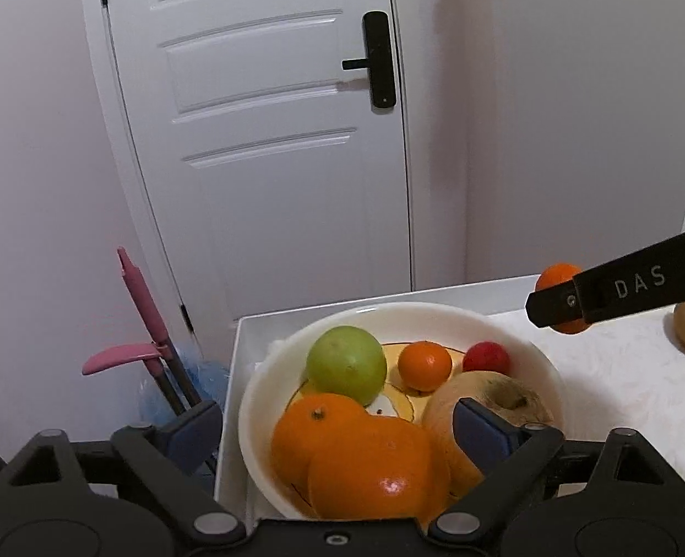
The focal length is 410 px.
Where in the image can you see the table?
[646, 426]

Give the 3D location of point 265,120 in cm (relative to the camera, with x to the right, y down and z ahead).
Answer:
(-20.7, -43.1, 104.7)

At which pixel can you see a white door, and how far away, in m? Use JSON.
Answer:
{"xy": [261, 123], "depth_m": 1.050}

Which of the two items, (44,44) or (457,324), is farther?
(44,44)

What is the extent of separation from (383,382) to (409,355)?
0.080ft

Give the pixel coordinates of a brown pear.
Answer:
[500,404]

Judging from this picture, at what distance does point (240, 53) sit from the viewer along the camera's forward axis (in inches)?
37.26

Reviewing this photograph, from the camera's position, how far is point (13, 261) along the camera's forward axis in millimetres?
556

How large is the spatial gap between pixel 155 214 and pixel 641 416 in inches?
47.92

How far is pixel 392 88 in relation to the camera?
102.4 centimetres

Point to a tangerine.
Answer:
(558,275)

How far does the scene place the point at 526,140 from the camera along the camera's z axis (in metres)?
0.811

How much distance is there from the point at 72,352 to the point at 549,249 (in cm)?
103.3

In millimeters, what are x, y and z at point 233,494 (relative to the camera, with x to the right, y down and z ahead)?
(-57, 111, 187)

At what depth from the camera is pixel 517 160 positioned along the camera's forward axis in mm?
868

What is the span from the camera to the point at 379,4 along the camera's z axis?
917 millimetres

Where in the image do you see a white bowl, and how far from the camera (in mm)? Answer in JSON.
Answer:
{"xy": [255, 459], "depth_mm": 197}

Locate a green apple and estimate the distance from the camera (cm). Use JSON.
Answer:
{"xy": [346, 366], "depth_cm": 24.4}

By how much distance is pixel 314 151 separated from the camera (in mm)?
1105

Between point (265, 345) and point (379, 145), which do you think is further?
point (379, 145)

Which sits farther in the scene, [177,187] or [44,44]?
[177,187]

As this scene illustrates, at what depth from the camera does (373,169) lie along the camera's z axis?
1.147m

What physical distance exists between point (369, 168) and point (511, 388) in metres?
1.025
